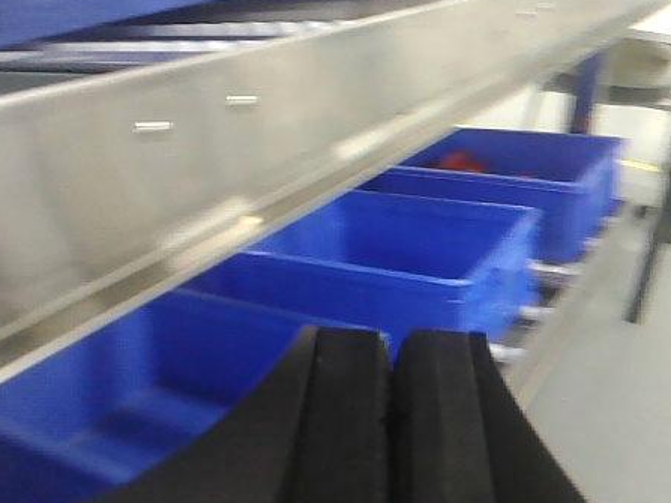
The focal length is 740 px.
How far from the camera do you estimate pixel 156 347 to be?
43.23 inches

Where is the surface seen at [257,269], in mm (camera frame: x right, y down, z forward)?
(-117, 27, 1123)

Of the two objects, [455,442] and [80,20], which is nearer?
[455,442]

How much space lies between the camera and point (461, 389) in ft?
0.342

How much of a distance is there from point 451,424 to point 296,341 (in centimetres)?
3.1

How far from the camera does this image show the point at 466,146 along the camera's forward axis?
163.4 centimetres

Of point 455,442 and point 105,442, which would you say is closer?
point 455,442

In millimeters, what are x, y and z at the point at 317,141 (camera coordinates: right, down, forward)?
(-10, -63, 426)

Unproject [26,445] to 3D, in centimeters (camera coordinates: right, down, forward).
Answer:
(-31.6, 19.8, 79.5)

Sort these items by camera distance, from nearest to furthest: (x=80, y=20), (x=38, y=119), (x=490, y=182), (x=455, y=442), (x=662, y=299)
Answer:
1. (x=455, y=442)
2. (x=38, y=119)
3. (x=80, y=20)
4. (x=490, y=182)
5. (x=662, y=299)

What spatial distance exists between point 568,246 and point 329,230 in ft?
1.398

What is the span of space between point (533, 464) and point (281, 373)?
3.7cm

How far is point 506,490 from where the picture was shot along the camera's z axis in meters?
0.084

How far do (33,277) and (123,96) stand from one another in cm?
7.8

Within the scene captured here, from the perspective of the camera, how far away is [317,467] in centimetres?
8.8

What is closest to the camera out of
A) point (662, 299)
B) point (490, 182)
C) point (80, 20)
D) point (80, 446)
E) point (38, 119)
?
point (38, 119)

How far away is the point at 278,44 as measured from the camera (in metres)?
0.375

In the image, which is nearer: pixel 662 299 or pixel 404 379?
pixel 404 379

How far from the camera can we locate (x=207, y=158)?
13.76 inches

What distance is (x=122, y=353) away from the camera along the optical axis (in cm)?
106.8

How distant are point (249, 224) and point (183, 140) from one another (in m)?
0.068

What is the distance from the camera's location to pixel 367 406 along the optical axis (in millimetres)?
100

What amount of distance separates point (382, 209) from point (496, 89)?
675 millimetres
